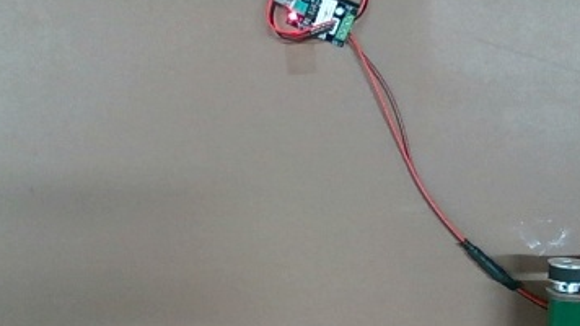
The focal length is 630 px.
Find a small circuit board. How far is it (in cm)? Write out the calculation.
Location: (316, 5)
Edges: (290, 0), (351, 26)
Size in pixels = √((351 − 290)² + (26 − 0)²) = 66 px
True size ≈ 5.2 cm
Distance from the camera = focal length × true size / size in pixels = 630 × 5.2 / 66 = 49.6 cm
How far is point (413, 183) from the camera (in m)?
0.52
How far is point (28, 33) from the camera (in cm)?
51.2
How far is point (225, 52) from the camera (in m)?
0.51
